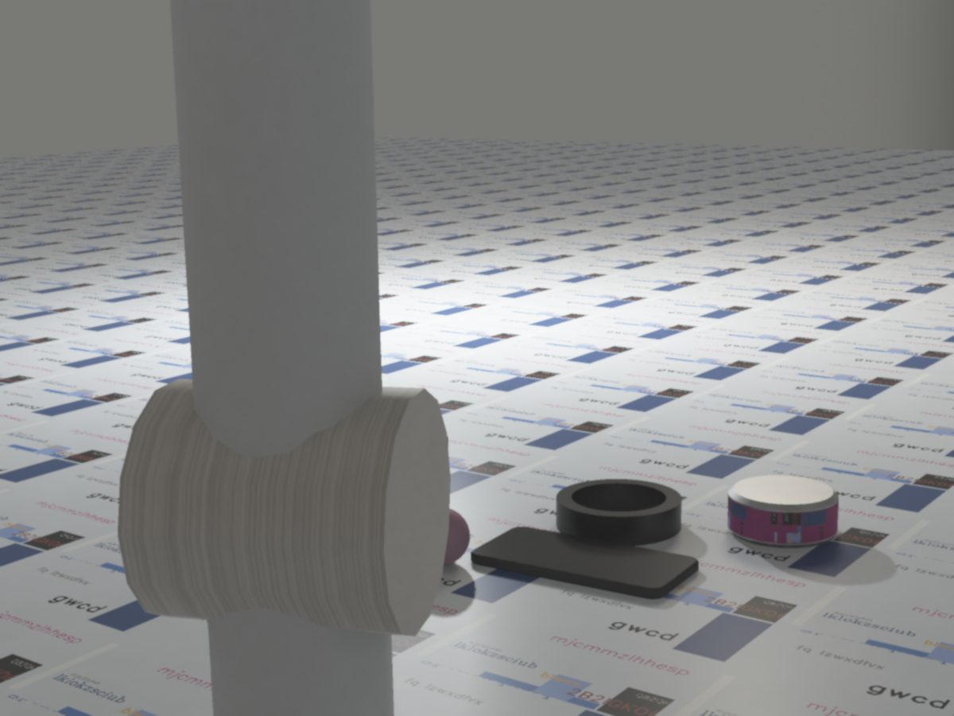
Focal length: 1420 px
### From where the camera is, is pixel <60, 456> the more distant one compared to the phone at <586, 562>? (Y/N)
Y

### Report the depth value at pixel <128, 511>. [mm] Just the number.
607

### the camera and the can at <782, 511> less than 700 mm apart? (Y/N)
N

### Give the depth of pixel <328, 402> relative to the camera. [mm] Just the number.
600

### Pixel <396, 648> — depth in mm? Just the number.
915

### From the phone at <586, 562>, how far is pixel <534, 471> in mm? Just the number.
265

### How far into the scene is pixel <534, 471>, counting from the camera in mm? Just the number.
1301

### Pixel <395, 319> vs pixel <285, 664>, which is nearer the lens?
pixel <285, 664>

